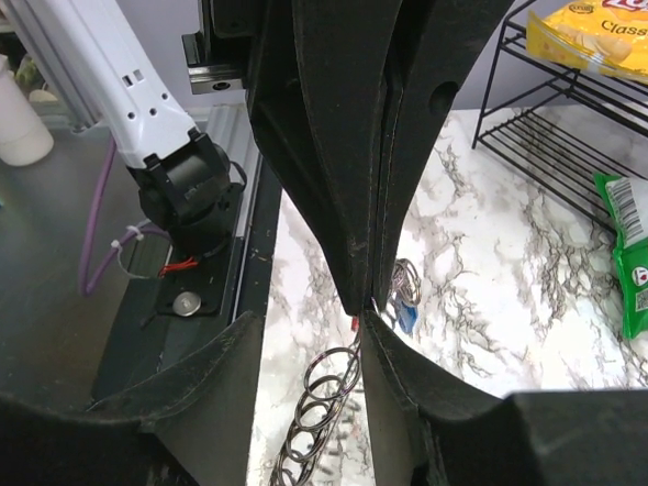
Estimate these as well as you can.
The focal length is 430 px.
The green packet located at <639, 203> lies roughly 0.418 m from the fingertips.
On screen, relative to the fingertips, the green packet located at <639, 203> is higher.
